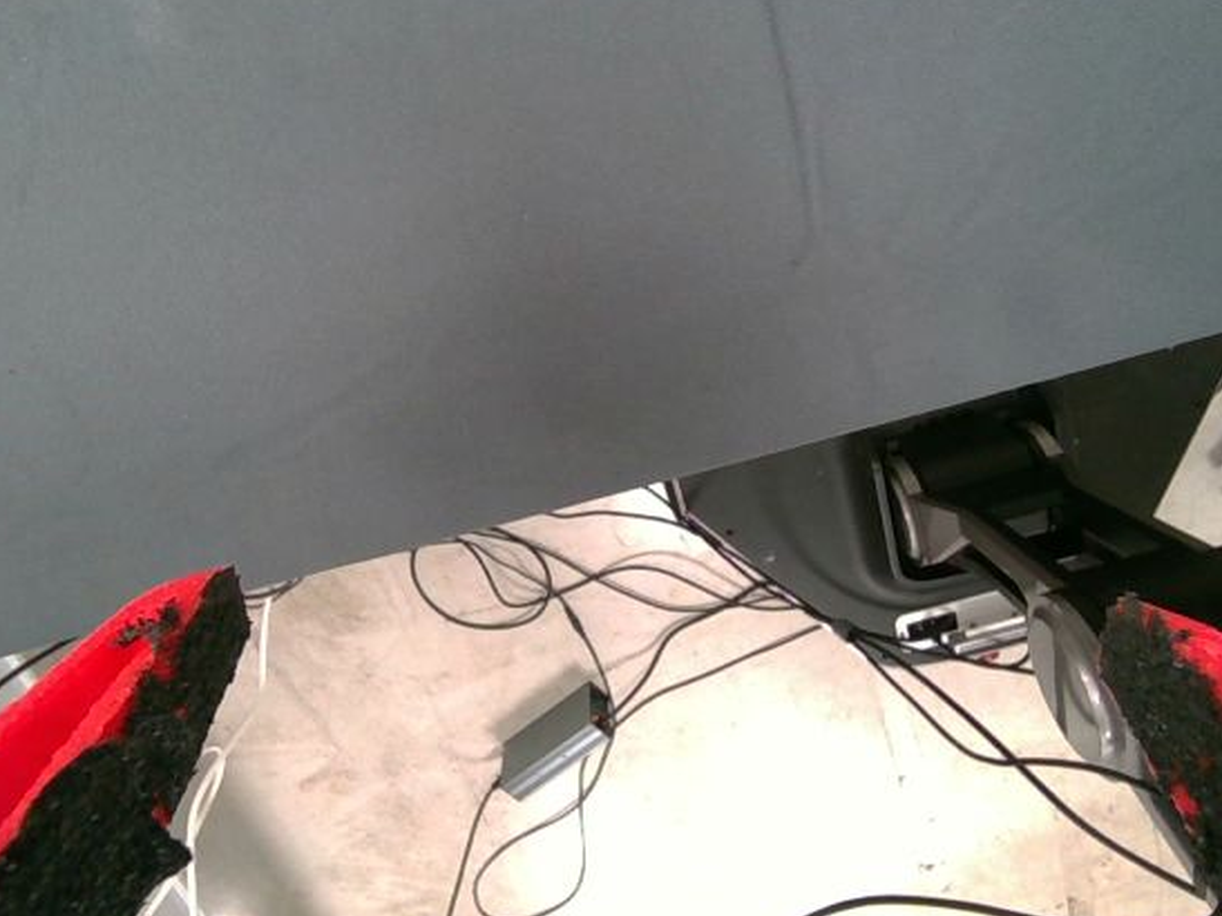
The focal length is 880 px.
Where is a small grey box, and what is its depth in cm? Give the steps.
Position in the image: (555, 740)
Endpoints: (535, 717), (569, 765)
Span in the image = √((569 - 535)² + (765 - 717)²) = 59 px
Actual span ≈ 10.9 cm
Distance = focal length × actual span / span in the image = 880 × 10.9 / 59 = 162.6 cm
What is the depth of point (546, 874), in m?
1.858
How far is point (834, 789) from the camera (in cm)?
176.6
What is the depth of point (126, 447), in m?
0.307
